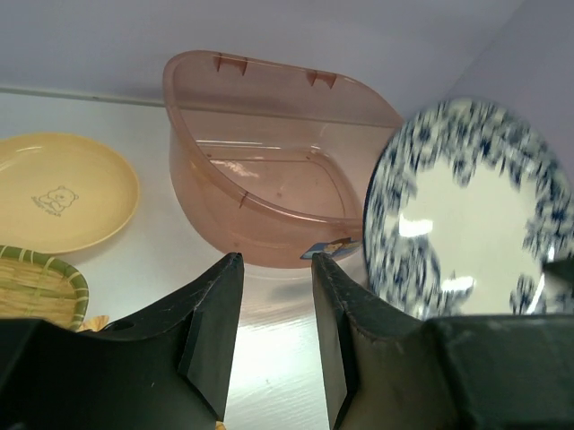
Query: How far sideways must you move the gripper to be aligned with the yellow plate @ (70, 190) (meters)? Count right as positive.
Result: -0.287
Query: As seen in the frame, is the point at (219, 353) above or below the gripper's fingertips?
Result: below
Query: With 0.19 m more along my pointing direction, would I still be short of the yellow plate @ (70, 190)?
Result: yes
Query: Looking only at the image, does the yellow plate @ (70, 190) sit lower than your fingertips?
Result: no
